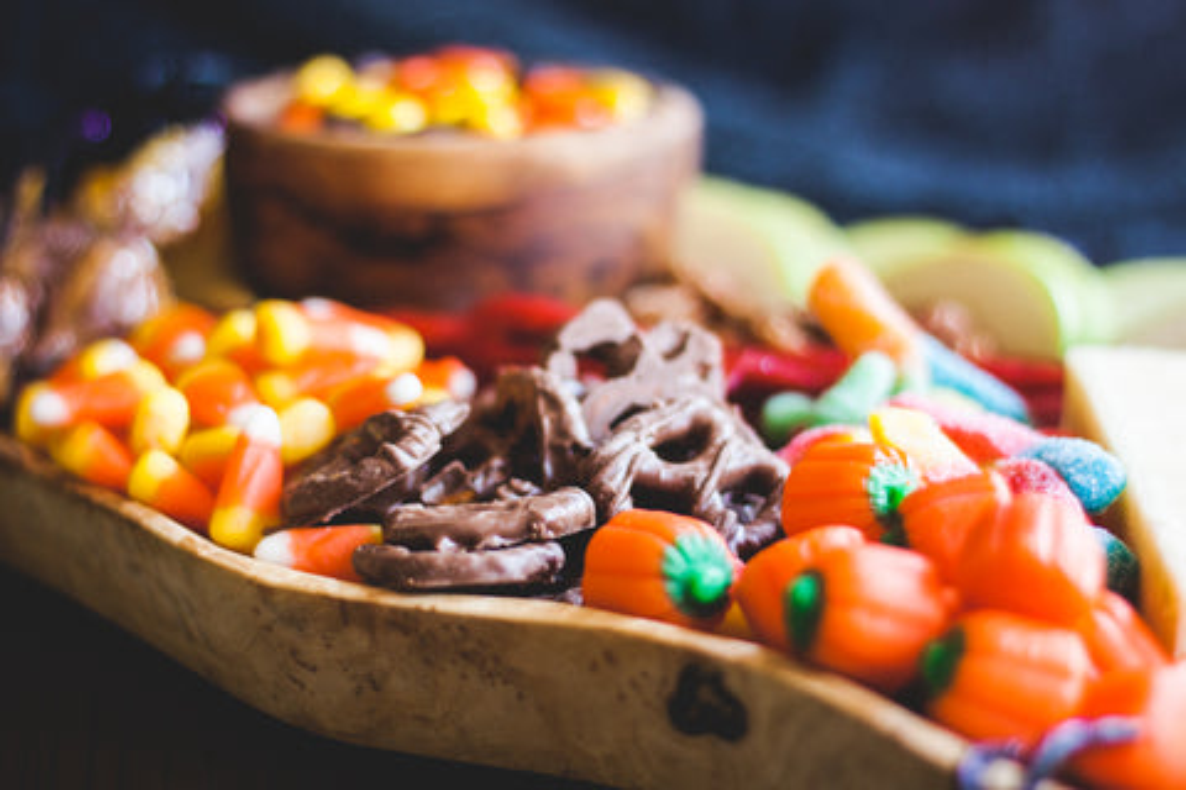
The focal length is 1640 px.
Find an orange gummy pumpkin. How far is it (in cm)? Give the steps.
Pixel: (868, 613)
Edges: (786, 618), (954, 606)
Apparent size = sqrt((954 - 786)^2 + (618 - 606)^2) = 168 px
Physical size: about 2.5 cm
Depth = focal length * physical size / apparent size = 1640 * 2.5 / 168 = 24.4 cm
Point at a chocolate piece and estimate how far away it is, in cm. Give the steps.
Pixel: (458, 566)
Edges: (354, 566), (562, 566)
Apparent size = 562 - 354 = 208 px
Physical size: about 3.3 cm
Depth = focal length * physical size / apparent size = 1640 * 3.3 / 208 = 26.0 cm
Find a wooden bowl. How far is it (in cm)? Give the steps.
Pixel: (453, 203)
Edges: (231, 208), (675, 198)
Apparent size = sqrt((675 - 231)^2 + (208 - 198)^2) = 444 px
Physical size: about 11.0 cm
Depth = focal length * physical size / apparent size = 1640 * 11.0 / 444 = 40.6 cm
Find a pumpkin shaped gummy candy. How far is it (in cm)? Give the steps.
Pixel: (660, 569)
Edges: (586, 556), (732, 581)
Apparent size = sqrt((732 - 586)^2 + (581 - 556)^2) = 148 px
Physical size: about 2.3 cm
Depth = focal length * physical size / apparent size = 1640 * 2.3 / 148 = 25.5 cm
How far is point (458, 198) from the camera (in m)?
0.394
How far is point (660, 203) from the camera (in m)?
0.430
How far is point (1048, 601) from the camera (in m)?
0.235
